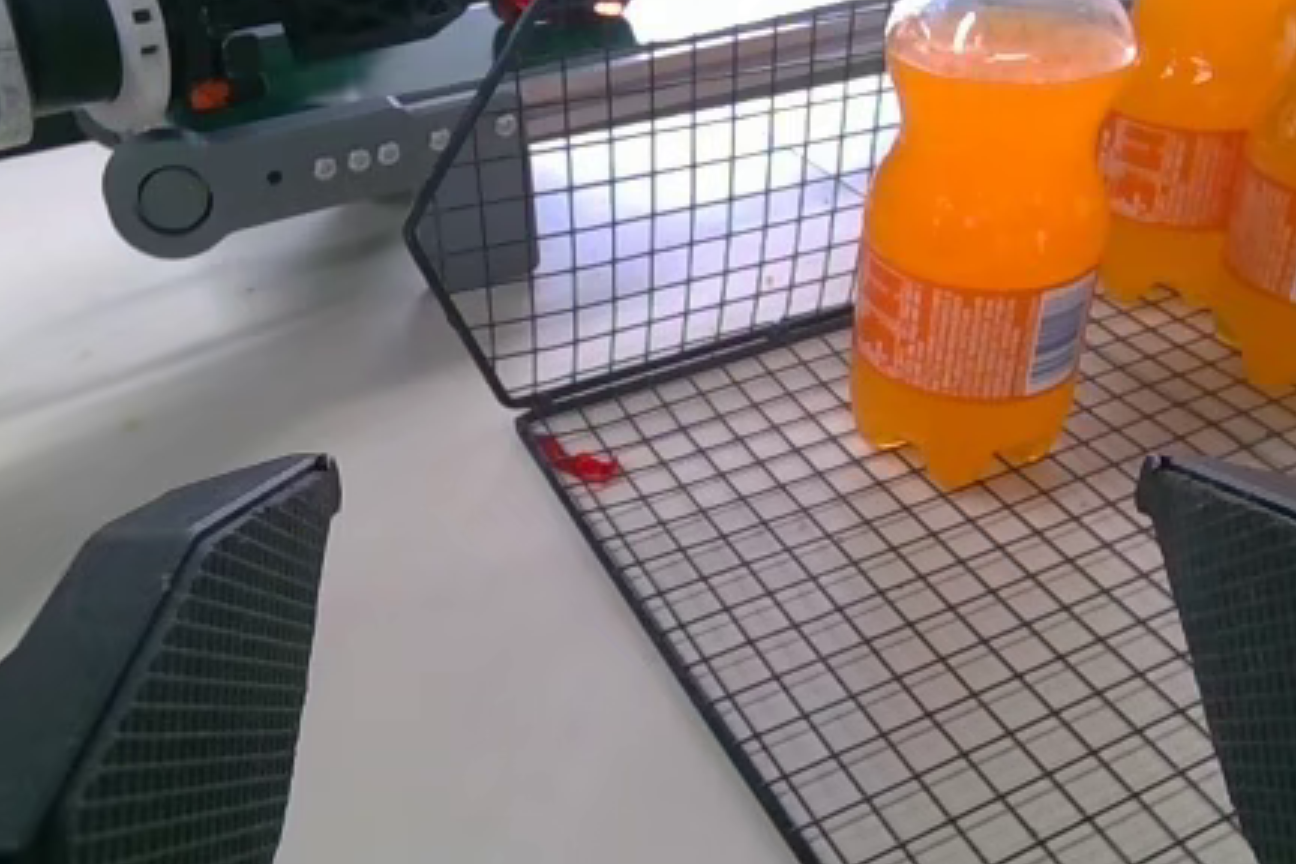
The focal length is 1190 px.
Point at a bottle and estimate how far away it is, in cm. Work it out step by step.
Position in the image: (1012, 43)
Edges: (891, 151), (1099, 175)
Apparent size = sqrt((1099 - 891)^2 + (175 - 151)^2) = 209 px
Physical size: about 5.0 cm
Distance from the camera = focal length * physical size / apparent size = 1190 * 5.0 / 209 = 28.5 cm
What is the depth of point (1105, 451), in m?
0.34
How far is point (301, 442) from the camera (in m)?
0.37
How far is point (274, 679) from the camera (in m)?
0.09
